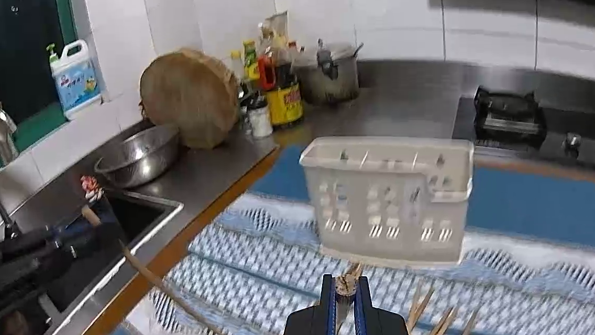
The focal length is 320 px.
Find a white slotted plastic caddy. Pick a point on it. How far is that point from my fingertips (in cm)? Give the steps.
Where the fingertips would meet: pixel (342, 293), depth ≈ 12.9 cm
White slotted plastic caddy: pixel (389, 199), depth ≈ 35.5 cm
Forward = object depth - fingertip depth = 35.5 - 12.9 = 22.6 cm
Right of the fingertips ≈ 5.4 cm
Down from the fingertips ≈ -4.3 cm
Distance = sqrt(forward^2 + right^2 + down^2) = sqrt(22.6^2 + 5.4^2 + (-4.3)^2) = 23.6 cm
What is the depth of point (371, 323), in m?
0.091
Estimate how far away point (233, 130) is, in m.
0.977
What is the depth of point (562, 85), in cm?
85.3
